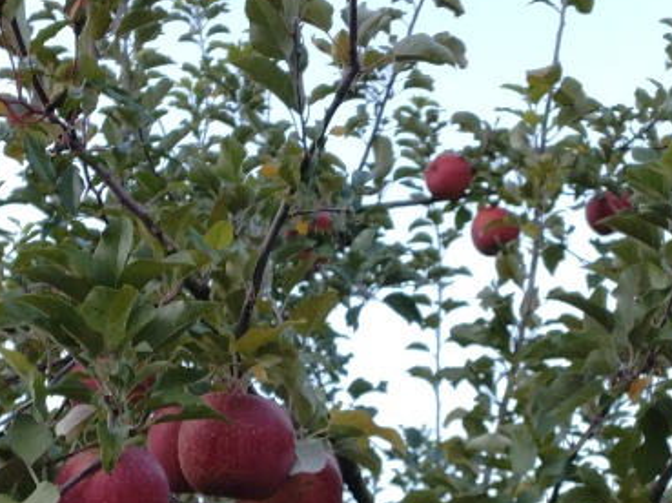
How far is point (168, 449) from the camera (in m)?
1.823
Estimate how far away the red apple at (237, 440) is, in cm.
165.9
